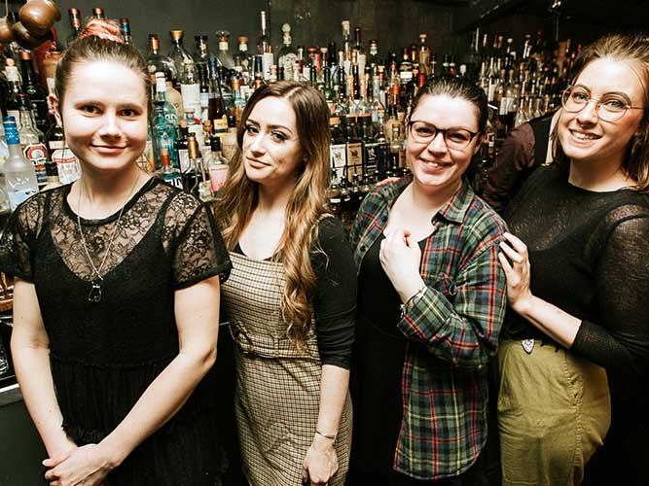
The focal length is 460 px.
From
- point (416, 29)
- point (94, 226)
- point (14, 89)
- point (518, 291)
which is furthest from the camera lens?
point (416, 29)

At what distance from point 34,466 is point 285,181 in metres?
1.48

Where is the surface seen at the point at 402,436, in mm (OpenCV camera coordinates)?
(220, 549, 1305)

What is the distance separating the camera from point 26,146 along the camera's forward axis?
1760 millimetres

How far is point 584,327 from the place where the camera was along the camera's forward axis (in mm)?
1173

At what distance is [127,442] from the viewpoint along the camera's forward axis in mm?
1030

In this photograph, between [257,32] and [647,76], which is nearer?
[647,76]

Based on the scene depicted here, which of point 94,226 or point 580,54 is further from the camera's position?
point 580,54

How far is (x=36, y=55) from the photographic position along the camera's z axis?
1964mm

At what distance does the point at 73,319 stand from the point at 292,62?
1930mm

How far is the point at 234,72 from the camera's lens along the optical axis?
2.26 m

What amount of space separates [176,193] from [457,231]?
0.70 meters

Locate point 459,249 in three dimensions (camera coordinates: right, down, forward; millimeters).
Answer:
(348, 16, 1185)

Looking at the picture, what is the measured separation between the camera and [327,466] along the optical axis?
127 cm

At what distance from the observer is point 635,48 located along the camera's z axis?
1122mm

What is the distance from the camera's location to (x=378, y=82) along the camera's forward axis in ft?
8.65

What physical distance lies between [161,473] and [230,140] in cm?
143

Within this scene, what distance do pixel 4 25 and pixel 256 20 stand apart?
1.33 m

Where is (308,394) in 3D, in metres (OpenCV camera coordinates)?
(-0.04, 0.43, 1.31)

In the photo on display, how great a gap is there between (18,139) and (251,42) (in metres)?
1.49

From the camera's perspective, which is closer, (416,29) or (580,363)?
(580,363)

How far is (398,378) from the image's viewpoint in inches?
52.4

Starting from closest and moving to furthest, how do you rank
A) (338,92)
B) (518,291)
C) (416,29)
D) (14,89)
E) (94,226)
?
(94,226) → (518,291) → (14,89) → (338,92) → (416,29)
